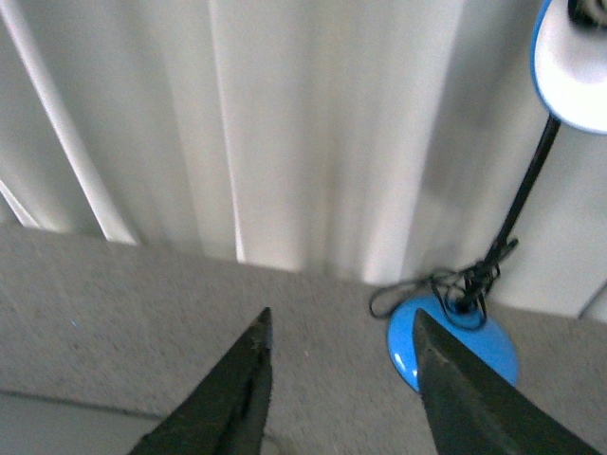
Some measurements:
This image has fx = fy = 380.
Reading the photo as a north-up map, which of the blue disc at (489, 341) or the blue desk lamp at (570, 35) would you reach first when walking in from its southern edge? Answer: The blue disc
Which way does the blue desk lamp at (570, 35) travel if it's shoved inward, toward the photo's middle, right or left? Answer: Left
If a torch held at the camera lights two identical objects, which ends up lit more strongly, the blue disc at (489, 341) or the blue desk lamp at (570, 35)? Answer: The blue desk lamp
